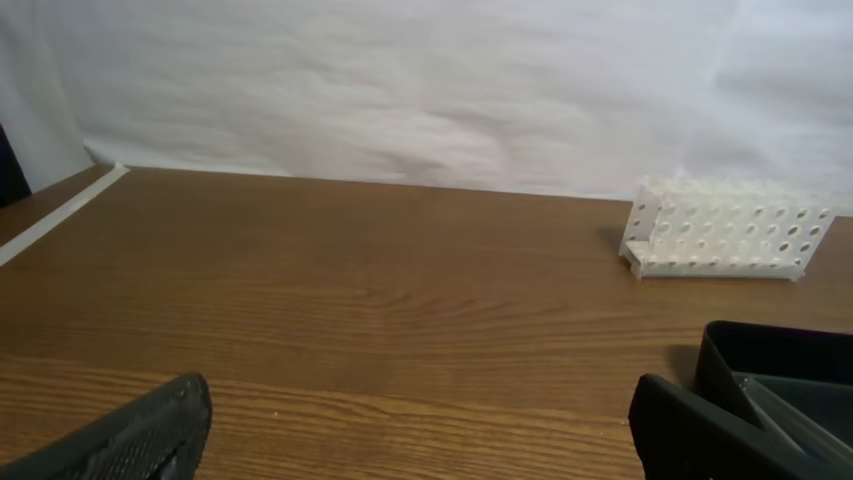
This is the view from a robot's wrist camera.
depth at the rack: 42.2 centimetres
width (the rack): 10.0 centimetres
